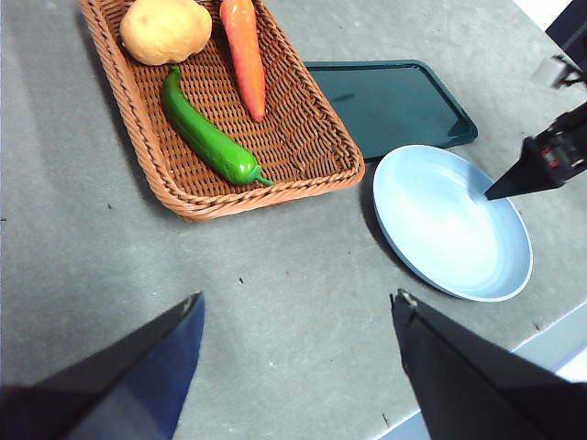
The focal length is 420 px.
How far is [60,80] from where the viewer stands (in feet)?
1.270

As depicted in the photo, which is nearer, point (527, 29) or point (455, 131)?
point (455, 131)

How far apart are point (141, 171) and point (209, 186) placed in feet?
0.196

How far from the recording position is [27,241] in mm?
301

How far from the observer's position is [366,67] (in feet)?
1.920

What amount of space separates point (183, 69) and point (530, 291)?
450 mm

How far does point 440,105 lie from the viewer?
0.603 m

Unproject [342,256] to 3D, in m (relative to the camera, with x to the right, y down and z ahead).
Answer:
(0.040, 0.034, 0.398)

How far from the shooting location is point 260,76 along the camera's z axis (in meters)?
0.433

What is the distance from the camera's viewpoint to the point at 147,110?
39.1cm

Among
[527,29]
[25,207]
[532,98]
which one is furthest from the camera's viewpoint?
[527,29]

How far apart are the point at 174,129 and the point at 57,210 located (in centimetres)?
12.5

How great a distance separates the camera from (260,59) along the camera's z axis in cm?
45.9

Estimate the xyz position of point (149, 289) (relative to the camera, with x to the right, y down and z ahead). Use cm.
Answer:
(-11.3, 5.2, 31.4)

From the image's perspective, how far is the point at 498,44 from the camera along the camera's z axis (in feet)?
2.652

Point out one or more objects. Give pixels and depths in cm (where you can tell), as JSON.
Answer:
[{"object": "carrot", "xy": [245, 57], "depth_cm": 42.9}, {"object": "basket", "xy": [315, 174]}, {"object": "pepper", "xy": [208, 137], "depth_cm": 36.2}]

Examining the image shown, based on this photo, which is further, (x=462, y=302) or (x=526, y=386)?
(x=462, y=302)

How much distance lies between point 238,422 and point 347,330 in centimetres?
11.7
